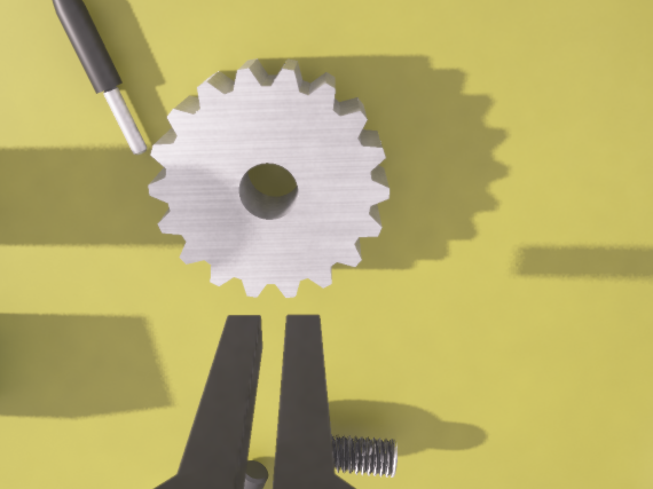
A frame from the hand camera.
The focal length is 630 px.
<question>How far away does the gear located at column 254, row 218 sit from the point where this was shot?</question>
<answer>The camera is 15.9cm from the gear located at column 254, row 218.</answer>
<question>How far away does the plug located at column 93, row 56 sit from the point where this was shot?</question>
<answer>The camera is 15.5cm from the plug located at column 93, row 56.</answer>
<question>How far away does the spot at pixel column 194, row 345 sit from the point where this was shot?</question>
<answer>The camera is 19.6cm from the spot at pixel column 194, row 345.</answer>
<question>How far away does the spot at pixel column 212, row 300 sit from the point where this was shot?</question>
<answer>The camera is 19.0cm from the spot at pixel column 212, row 300.</answer>
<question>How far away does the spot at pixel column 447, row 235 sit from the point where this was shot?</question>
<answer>The camera is 18.1cm from the spot at pixel column 447, row 235.</answer>
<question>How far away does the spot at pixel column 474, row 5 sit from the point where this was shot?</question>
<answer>The camera is 15.7cm from the spot at pixel column 474, row 5.</answer>
